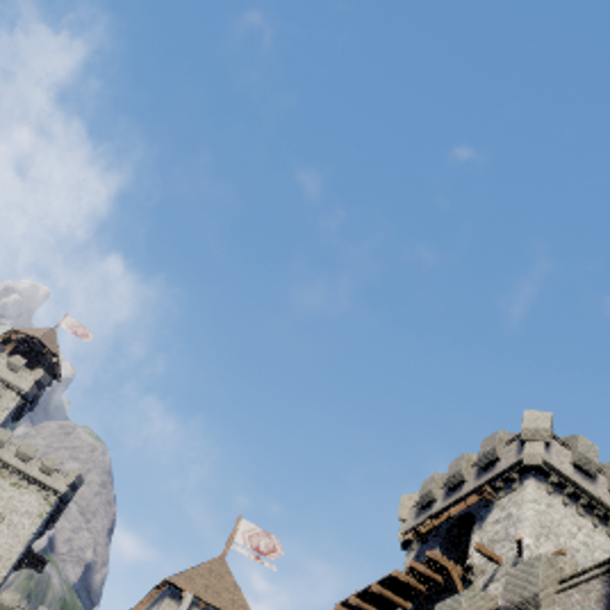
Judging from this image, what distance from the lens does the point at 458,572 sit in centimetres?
3081

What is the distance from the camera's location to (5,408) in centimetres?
7629

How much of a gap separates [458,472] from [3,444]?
49852 millimetres

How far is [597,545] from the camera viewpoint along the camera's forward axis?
103 feet

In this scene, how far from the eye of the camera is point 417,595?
32.3 meters

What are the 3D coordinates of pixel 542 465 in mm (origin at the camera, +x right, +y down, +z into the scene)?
(11064, 7504, 32176)

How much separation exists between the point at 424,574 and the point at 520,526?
16.4 feet

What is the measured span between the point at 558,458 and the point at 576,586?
18148 millimetres

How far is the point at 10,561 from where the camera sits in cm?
6434

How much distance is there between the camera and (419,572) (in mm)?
31528

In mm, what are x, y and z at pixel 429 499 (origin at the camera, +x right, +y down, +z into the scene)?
(6802, 10687, 37904)

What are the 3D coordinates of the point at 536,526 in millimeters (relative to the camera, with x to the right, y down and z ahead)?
(10181, 9775, 30018)

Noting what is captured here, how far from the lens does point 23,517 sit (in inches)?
2655

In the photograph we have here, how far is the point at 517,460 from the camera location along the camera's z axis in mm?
32846

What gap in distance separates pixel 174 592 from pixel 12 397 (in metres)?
41.6

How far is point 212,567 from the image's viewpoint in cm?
4717
